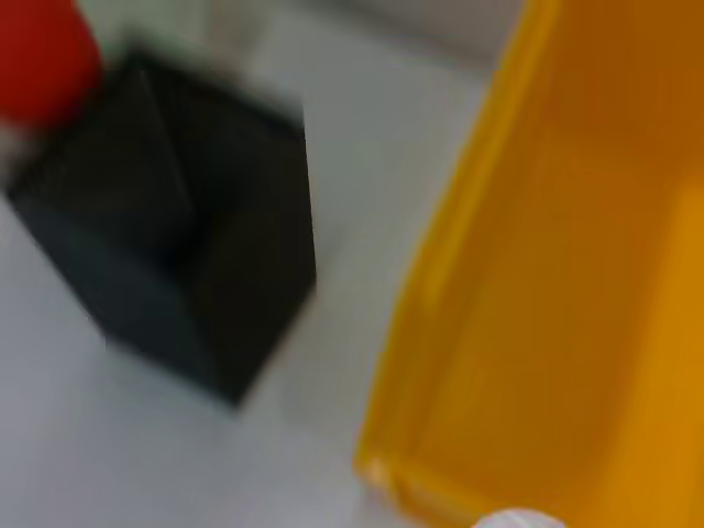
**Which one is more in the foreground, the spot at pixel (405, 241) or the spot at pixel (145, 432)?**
The spot at pixel (145, 432).

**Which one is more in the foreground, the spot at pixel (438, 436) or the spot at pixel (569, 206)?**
The spot at pixel (438, 436).

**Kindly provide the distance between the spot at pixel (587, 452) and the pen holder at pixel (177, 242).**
20.2 centimeters.

